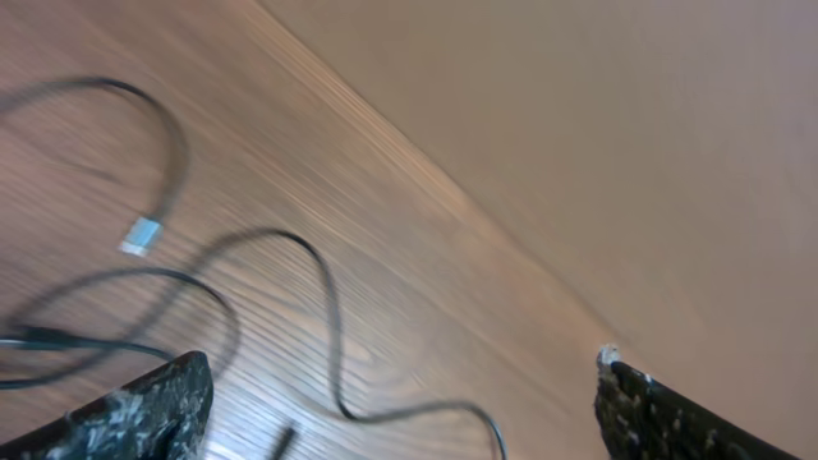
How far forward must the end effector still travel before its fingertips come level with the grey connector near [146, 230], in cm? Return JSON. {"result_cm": 21.7}
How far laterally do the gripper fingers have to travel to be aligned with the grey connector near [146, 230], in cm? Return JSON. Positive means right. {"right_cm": -20.5}
